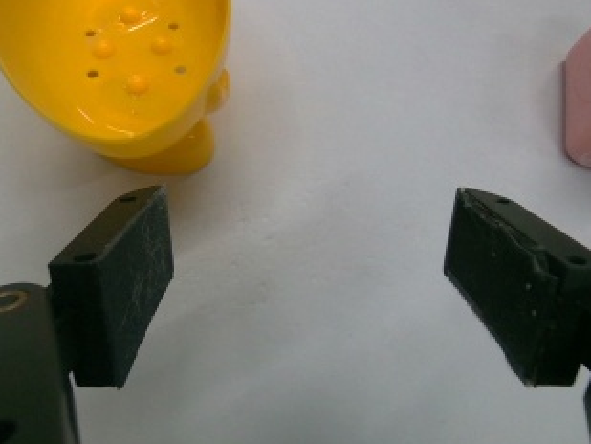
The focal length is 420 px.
Input: Tell me the distance between the camera and pixel (350, 111). I need it in millimeters.
Output: 192
Input: So how far is the yellow dish at (113, 73) from pixel (196, 228), in millimeters?
Output: 65
Input: Please determine whether pixel (142, 198) is closer to the camera than pixel (81, 90).
Output: yes
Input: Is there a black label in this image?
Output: no
